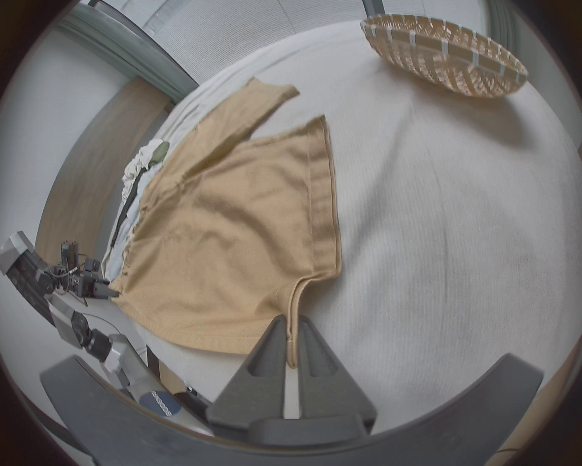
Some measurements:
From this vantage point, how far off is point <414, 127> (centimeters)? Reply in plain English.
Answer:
The camera sees point <414, 127> at a depth of 10.8 centimeters.
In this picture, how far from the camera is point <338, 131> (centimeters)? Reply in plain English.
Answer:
The camera is separated from point <338, 131> by 14.3 centimeters.
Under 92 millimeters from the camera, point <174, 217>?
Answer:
no
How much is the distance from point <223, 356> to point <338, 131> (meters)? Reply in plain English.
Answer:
Measured in 3D, the distance from point <223, 356> to point <338, 131> is 0.255 meters.
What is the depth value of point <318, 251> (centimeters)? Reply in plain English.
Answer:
Relative to the camera, point <318, 251> sits at a depth of 11.6 centimeters.
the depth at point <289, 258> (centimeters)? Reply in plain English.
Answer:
In this image, the depth of point <289, 258> is roughly 12.3 centimeters.
